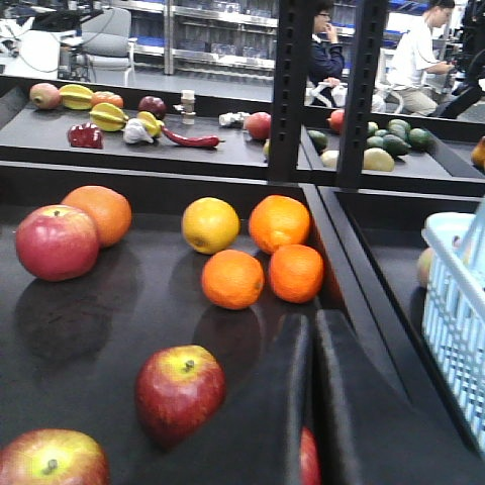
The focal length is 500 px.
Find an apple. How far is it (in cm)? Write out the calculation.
Position in the image: (57, 237)
Opposite edges: (49, 205), (64, 279)
Apparent size = √((64 - 49)² + (279 - 205)²) = 76 px
Real size ≈ 9.6 cm
Distance from the camera = focal length × real size / apparent size = 500 × 9.6 / 76 = 63.2 cm
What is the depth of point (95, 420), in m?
0.437
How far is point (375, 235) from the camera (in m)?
0.904
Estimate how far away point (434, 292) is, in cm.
55.7
